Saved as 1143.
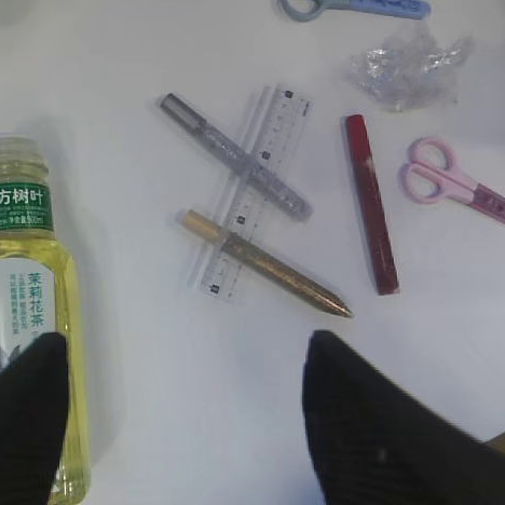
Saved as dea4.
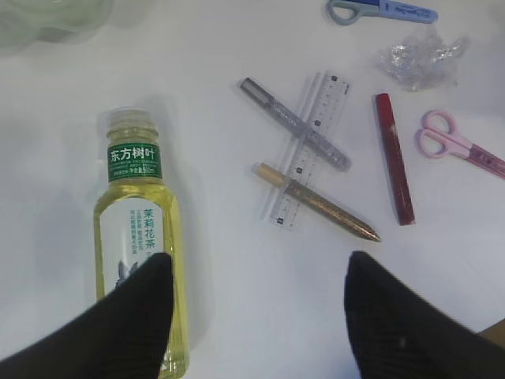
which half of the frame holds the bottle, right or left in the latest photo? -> left
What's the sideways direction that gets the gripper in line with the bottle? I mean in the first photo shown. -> left
